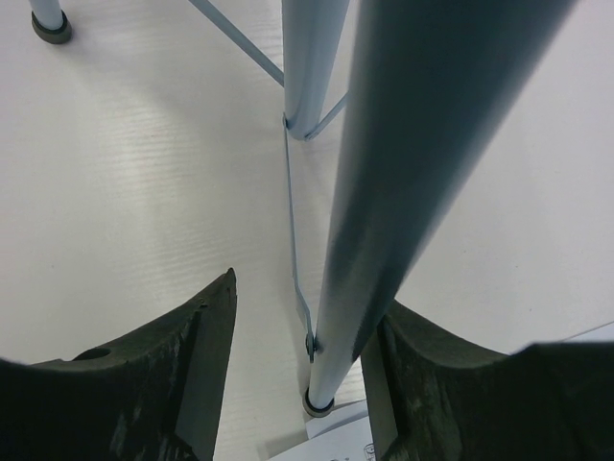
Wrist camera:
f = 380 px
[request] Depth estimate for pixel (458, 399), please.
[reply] Looking through the camera, pixel (458, 399) is about 0.049 meters away.
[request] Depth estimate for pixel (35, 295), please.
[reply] Looking through the camera, pixel (35, 295) is about 0.237 meters away.
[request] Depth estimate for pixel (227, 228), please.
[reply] Looking through the camera, pixel (227, 228) is about 0.244 meters away.
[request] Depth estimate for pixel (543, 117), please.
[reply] Looking through the camera, pixel (543, 117) is about 0.256 meters away.
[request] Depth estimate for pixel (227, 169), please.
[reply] Looking through the camera, pixel (227, 169) is about 0.245 meters away.
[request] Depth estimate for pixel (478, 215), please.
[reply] Looking through the camera, pixel (478, 215) is about 0.252 meters away.
